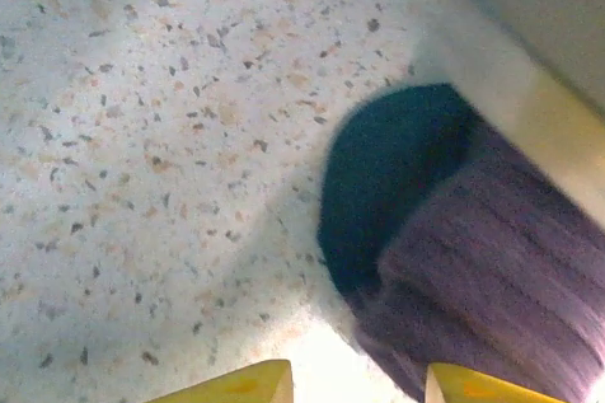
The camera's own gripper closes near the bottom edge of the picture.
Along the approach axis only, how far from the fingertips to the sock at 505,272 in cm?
1.4 cm

